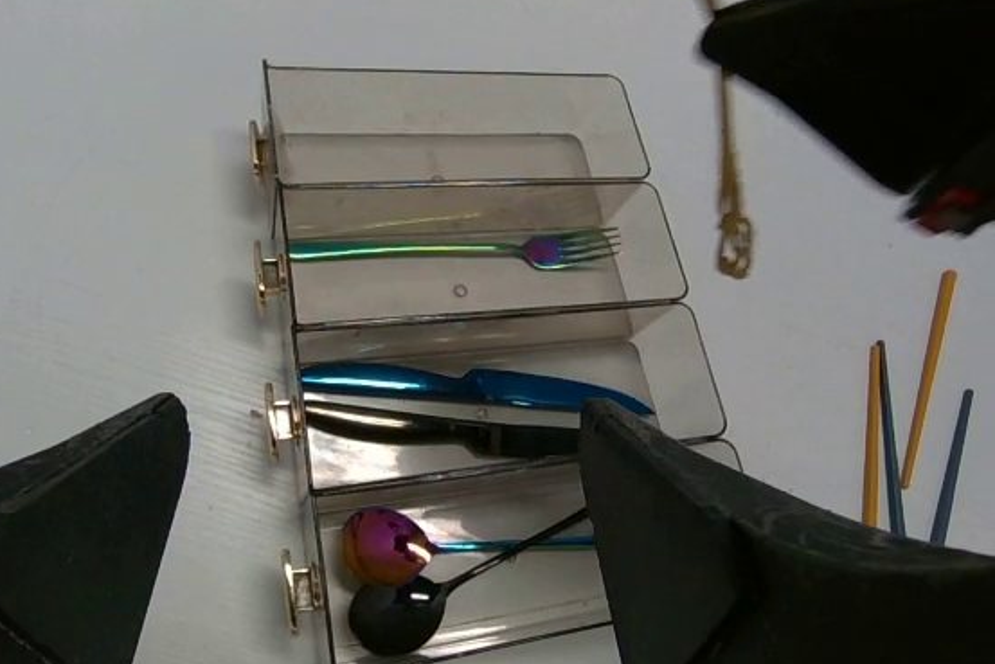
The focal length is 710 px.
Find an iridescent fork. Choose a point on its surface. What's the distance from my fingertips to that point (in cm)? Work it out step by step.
Where the fingertips would meet: at (380, 412), depth ≈ 14.9 cm
Iridescent fork: at (456, 249), depth ≈ 44.7 cm
Ahead = object depth - fingertip depth = 44.7 - 14.9 = 29.8 cm
Right of the fingertips ≈ 3.7 cm
Down from the fingertips ≈ -6.9 cm
Distance = √(ahead² + right² + down²) = √(29.8² + 3.7² + (-6.9)²) = 30.8 cm
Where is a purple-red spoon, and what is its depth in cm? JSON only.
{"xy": [378, 542], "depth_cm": 34.5}
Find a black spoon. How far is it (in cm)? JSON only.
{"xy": [398, 616], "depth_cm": 34.0}
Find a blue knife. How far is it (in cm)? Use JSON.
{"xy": [456, 384], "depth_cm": 40.9}
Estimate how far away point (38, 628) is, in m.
0.09
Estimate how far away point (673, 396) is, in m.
0.42
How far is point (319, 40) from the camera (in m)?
0.49
